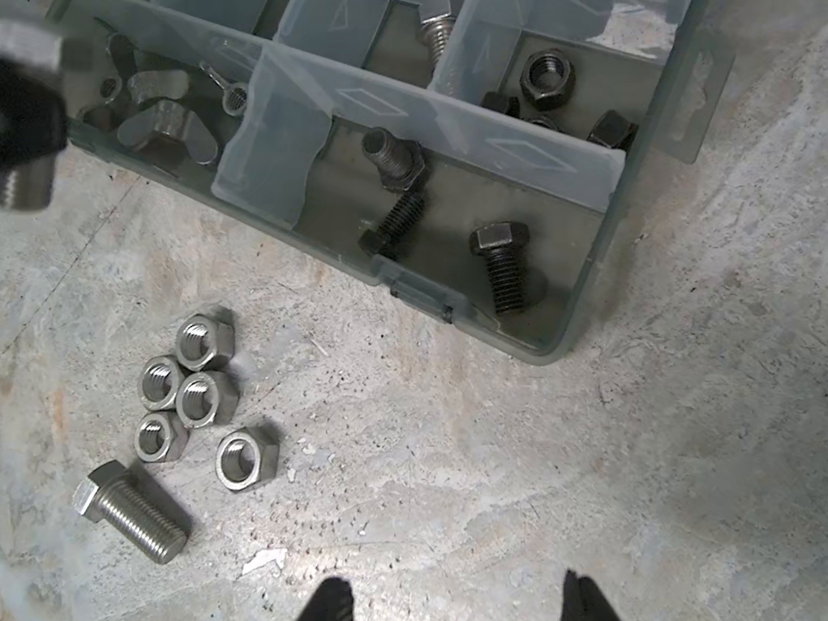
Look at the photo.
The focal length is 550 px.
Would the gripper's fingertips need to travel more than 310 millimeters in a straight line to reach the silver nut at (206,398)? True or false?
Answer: False.
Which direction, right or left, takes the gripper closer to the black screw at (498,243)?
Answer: Right.
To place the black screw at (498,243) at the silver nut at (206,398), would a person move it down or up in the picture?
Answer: Down.
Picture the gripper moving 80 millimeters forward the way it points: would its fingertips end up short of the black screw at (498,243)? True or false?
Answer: True.
